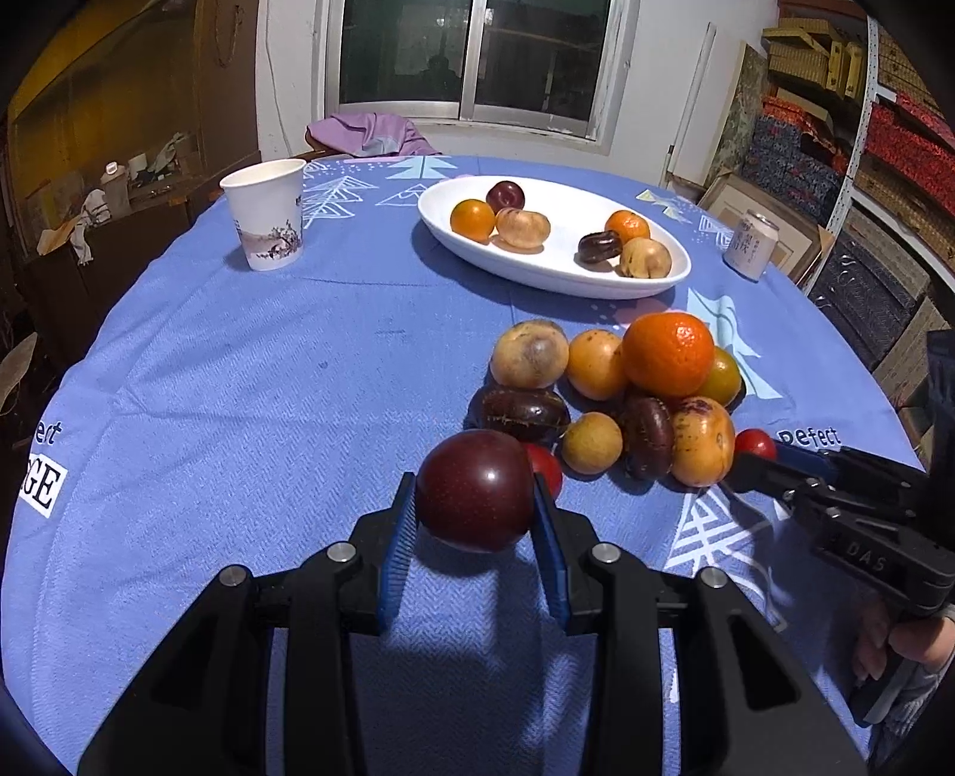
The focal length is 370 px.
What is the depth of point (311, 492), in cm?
14.5
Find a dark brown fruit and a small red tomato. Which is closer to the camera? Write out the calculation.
Dark brown fruit: at (476, 480), depth: about 10.2 cm
Small red tomato: at (542, 462), depth: about 13.6 cm
Depths: 10.2 < 13.6
Closer to the camera: dark brown fruit
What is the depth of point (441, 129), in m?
1.125
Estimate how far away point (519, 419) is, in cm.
14.8
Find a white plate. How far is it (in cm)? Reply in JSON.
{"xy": [575, 211], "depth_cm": 38.2}
